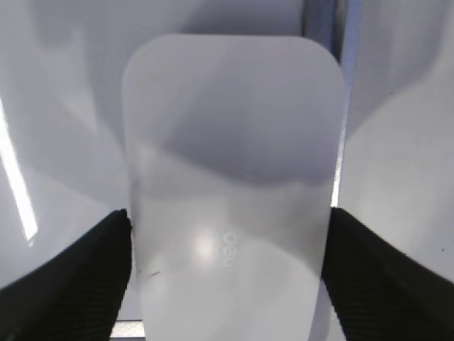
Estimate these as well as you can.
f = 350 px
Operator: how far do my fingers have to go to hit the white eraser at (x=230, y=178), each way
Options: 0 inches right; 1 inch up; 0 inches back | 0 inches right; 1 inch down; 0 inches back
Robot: 0 inches right; 1 inch up; 0 inches back
